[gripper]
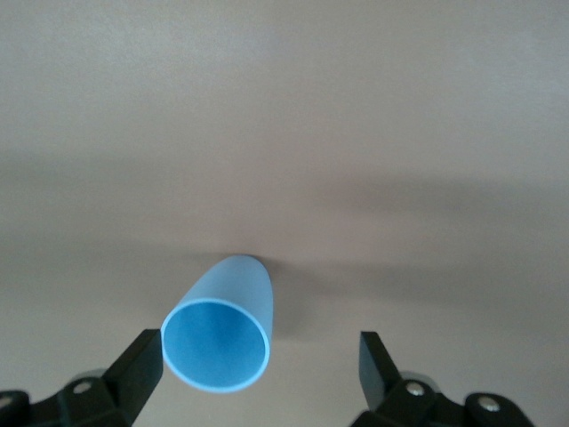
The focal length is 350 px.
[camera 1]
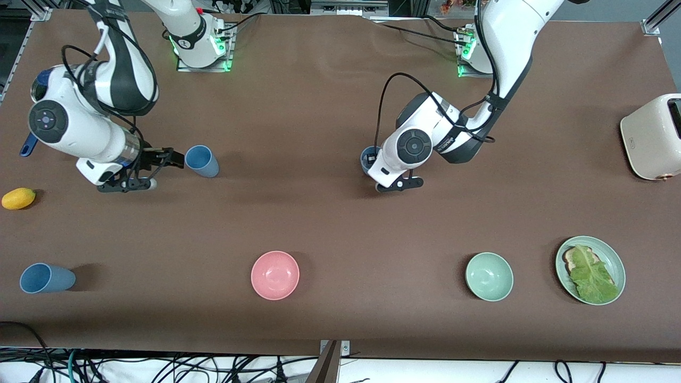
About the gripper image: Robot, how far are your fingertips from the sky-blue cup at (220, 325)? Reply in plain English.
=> Estimated at 15.5 cm.
